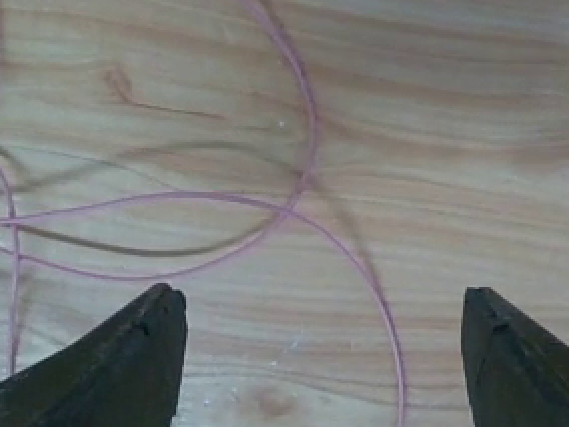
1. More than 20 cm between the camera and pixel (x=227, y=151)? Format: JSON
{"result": false}
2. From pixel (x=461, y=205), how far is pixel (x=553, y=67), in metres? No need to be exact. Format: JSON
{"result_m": 0.04}
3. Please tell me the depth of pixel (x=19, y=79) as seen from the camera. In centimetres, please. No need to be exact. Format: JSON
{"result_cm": 16}
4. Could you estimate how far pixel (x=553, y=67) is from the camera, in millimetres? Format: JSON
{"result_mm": 161}
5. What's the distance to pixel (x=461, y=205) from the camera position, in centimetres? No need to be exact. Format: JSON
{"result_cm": 17}
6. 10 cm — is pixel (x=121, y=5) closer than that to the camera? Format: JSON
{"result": false}
